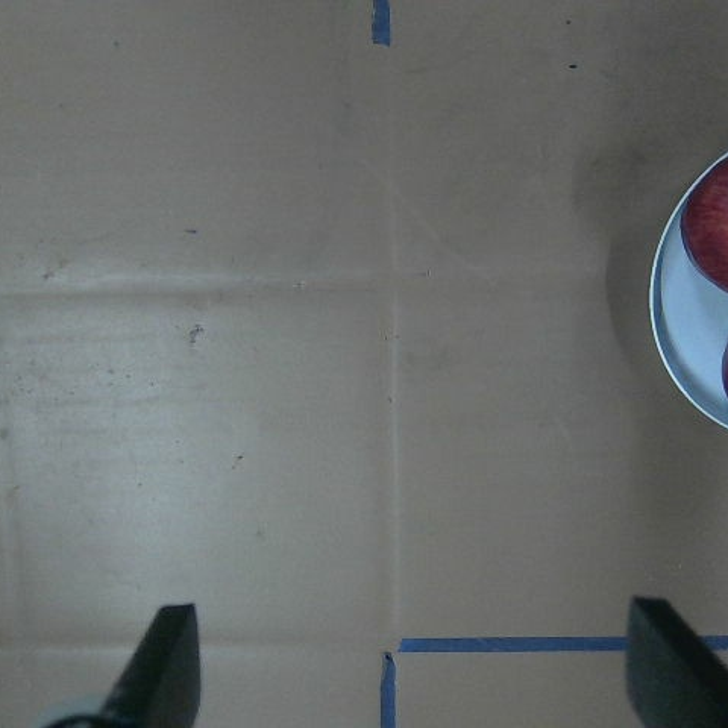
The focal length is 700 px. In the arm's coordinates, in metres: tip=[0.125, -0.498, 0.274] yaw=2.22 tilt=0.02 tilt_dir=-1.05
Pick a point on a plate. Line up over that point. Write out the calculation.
Plate: at (695, 317)
Going straight down, the gripper lands at: (389, 416)
Gap right in the picture ~ 0.177 m
Gap up in the picture ~ 0.058 m
Picture right, in the arm's axes = (cos(yaw), sin(yaw)) = (cos(2.22), sin(2.22)) = (-0.605, 0.797)
Picture up, in the arm's axes = (-sin(yaw), cos(yaw)) = (-0.797, -0.605)
Move = gap right * picture right + gap up * picture up = 0.177 * (-0.605, 0.797) + 0.058 * (-0.797, -0.605) = (-0.153, 0.106) m
Target = tip + move = (0.125, -0.498) + (-0.153, 0.106) = (-0.028, -0.392) m
Length of the move = sqrt((-0.153)**2 + 0.106**2) = 0.186 m
Lined up before moving (within 0.02 m)? 0.186 >= 0.02, so no
